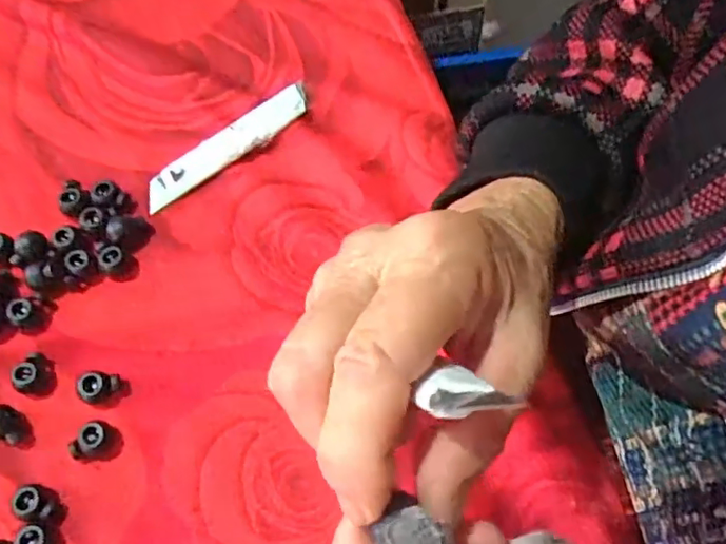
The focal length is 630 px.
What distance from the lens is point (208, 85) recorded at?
353 millimetres

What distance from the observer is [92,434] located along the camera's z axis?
0.28 meters

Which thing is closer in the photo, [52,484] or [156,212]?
[52,484]

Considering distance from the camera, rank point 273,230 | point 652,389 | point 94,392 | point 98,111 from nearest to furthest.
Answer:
point 652,389 < point 94,392 < point 273,230 < point 98,111

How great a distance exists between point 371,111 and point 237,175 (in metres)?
0.08

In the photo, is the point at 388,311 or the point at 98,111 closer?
the point at 388,311

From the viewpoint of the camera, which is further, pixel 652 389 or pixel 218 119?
pixel 218 119

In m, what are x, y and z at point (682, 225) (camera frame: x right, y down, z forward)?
(0.104, -0.015, 0.211)

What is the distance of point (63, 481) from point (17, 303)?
87 millimetres

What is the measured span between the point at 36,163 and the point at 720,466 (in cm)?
35.0

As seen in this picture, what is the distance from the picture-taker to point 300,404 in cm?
15.9

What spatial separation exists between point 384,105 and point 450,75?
0.37 m

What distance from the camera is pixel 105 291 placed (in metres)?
0.31

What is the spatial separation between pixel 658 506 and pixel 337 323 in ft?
0.54

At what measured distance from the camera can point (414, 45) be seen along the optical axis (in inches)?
14.62

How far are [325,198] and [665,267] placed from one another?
170 millimetres

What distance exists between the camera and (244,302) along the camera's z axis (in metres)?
0.31

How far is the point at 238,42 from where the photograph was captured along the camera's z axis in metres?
0.38

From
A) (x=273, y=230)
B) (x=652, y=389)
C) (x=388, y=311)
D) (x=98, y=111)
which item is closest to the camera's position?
(x=388, y=311)

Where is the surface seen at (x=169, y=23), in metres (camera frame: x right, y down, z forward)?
(-0.116, -0.149, 0.381)

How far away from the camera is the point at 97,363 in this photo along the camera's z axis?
298 millimetres

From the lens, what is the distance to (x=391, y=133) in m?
0.34

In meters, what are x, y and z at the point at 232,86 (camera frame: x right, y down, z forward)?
(-0.073, -0.104, 0.356)
